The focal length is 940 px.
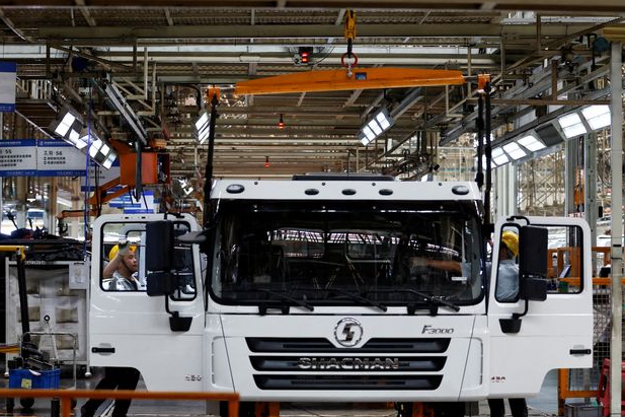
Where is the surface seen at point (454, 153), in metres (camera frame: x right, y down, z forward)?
(5.02, -1.94, 33.22)

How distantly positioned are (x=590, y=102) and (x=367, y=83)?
443 centimetres

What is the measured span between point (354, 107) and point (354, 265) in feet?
36.3

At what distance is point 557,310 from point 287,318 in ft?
8.05

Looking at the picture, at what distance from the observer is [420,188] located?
8.14 meters

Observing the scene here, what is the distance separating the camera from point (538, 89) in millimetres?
14559

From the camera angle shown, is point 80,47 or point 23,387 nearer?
point 23,387

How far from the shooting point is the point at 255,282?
26.2 ft

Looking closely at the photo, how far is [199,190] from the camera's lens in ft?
105

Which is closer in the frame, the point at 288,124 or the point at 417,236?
the point at 417,236

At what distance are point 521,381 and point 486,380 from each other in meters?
0.43

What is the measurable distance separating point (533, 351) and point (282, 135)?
46.3ft

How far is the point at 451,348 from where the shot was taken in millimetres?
7826

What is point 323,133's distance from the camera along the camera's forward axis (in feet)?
70.5

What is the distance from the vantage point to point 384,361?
7.79 m

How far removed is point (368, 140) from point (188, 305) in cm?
1077

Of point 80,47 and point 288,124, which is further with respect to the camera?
point 288,124

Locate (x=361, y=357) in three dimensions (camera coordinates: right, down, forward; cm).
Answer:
(40, 124, 776)

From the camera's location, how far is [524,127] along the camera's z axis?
1595 centimetres

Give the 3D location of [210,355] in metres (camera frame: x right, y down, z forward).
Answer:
(-0.86, 1.23, 7.82)

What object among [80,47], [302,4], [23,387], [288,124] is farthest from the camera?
[288,124]

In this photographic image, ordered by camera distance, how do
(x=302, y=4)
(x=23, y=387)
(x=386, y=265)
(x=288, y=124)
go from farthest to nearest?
1. (x=288, y=124)
2. (x=23, y=387)
3. (x=386, y=265)
4. (x=302, y=4)

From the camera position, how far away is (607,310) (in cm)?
1091
